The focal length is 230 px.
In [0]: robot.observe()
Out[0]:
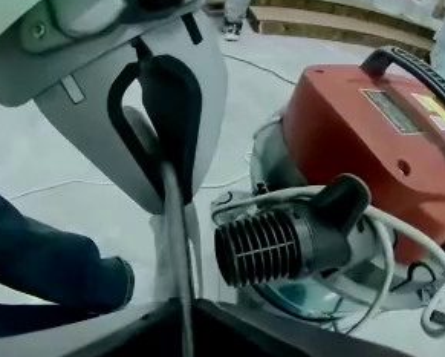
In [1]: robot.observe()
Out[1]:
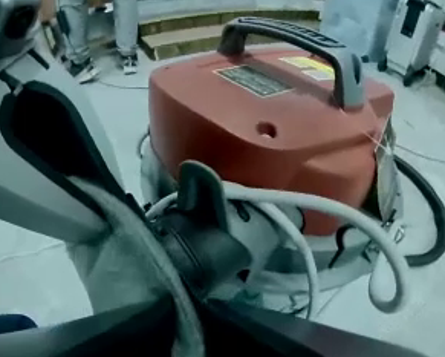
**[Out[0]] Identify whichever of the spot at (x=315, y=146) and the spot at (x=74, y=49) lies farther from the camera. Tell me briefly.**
Probably the spot at (x=315, y=146).

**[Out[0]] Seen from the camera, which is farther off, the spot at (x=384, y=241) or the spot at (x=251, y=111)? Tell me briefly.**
The spot at (x=251, y=111).

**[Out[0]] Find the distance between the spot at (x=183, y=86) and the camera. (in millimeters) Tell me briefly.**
Roughly 116 mm from the viewpoint.

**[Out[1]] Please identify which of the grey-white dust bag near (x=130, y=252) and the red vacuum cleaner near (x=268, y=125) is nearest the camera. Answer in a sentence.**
The grey-white dust bag is nearer.

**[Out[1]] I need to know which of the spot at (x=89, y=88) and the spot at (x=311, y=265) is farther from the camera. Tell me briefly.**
The spot at (x=89, y=88), by depth.

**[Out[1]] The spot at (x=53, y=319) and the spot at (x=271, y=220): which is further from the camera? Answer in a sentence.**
The spot at (x=53, y=319) sits farther back.

